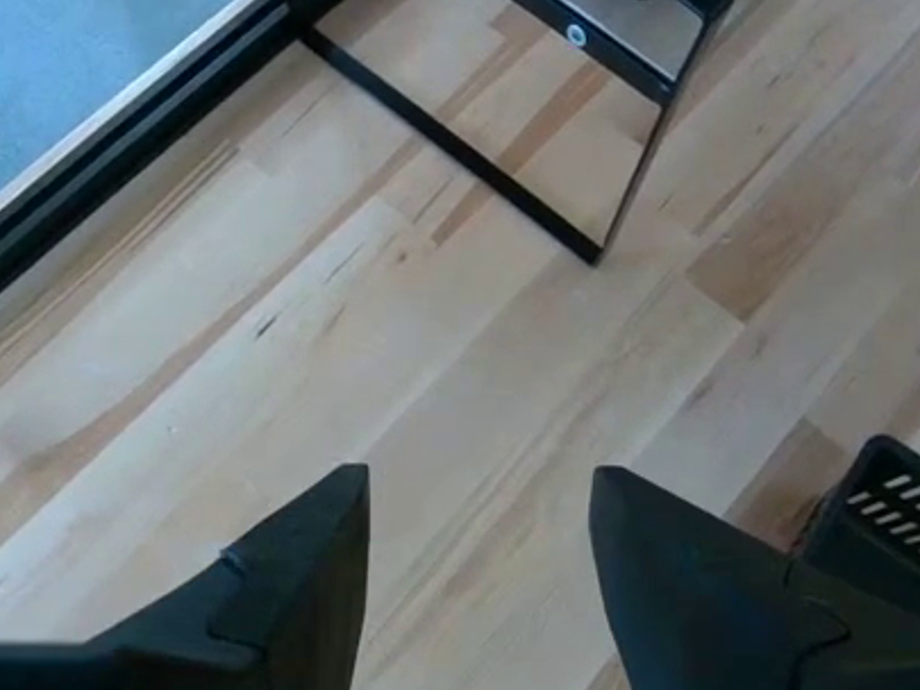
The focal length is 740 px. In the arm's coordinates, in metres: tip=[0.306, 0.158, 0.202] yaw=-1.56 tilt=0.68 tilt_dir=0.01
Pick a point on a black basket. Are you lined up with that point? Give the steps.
Black basket: pixel (909, 536)
Spot straight below the gripper: (456, 584)
Offset right in the image ≈ 0.189 m
Offset up in the image ≈ 0.017 m
Image right, in the arm's axes = (cos(yaw), sin(yaw)) = (cos(-1.56), sin(-1.56)) = (0.011, -1.000)
Image up, in the arm's axes = (-sin(yaw), cos(yaw)) = (1.000, 0.011)
Move = offset right * image right + offset up * image up = 0.189 * (0.011, -1.000) + 0.017 * (1.000, 0.011) = (0.019, -0.189) m
Goal = tip + move = (0.306, 0.158) + (0.019, -0.189) = (0.325, -0.031) m
Length of the move = sqrt(0.019^2 + (-0.189)^2) = 0.190 m
Lined up (within 0.02 m)? 0.190 >= 0.02, so no
